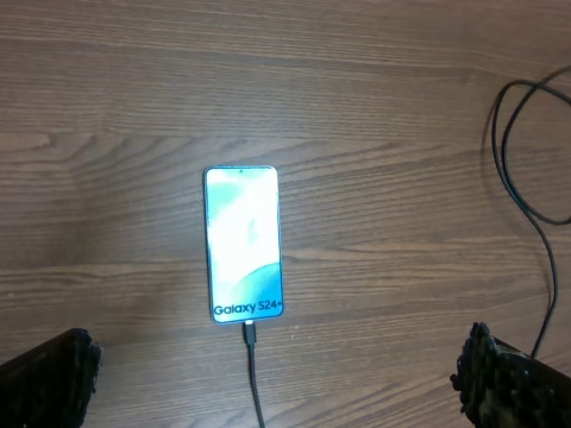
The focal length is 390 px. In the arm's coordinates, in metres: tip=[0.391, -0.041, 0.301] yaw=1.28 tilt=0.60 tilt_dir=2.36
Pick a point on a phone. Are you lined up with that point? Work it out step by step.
Phone: at (239, 186)
Going straight down, the gripper lands at: (189, 265)
Offset right in the picture ~ 0.048 m
Offset up in the picture ~ 0.081 m
Picture right, in the arm's axes = (cos(yaw), sin(yaw)) = (cos(1.28), sin(1.28)) = (0.287, 0.958)
Picture up, in the arm's axes = (-sin(yaw), cos(yaw)) = (-0.958, 0.287)
Move = offset right * picture right + offset up * picture up = 0.048 * (0.287, 0.958) + 0.081 * (-0.958, 0.287) = (-0.064, 0.069) m
New position = tip + move = (0.391, -0.041) + (-0.064, 0.069) = (0.327, 0.028) m
Length of the move = sqrt((-0.064)**2 + 0.069**2) = 0.094 m
Lined up (within 0.02 m)? 0.094 >= 0.02, so no
